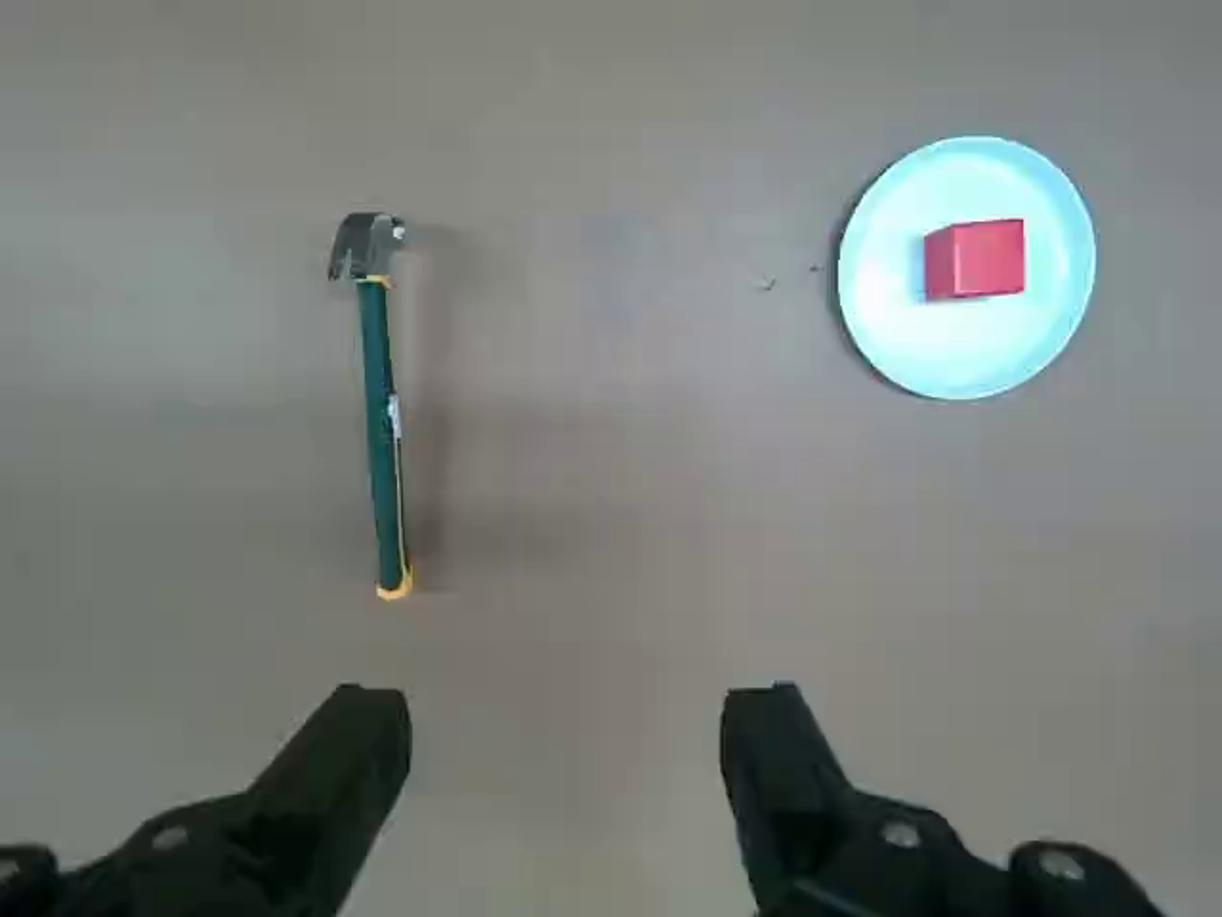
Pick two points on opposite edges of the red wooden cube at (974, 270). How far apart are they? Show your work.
True size ≈ 4.9 cm
Edge pixels: (971, 222), (977, 297)
Size in the image = √((977 − 971)² + (297 − 222)²) = 75 px
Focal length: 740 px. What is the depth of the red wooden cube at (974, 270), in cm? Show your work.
Depth = focal length × true size / size in the image = 740 × 4.9 / 75 = 48.3 cm
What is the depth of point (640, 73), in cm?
52.3
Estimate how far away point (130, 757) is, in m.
0.615
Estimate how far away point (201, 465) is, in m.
0.573
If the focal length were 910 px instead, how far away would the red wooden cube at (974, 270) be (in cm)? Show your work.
Depth = focal length × true size / size in the image = 910 × 4.9 / 75 = 59.5 cm
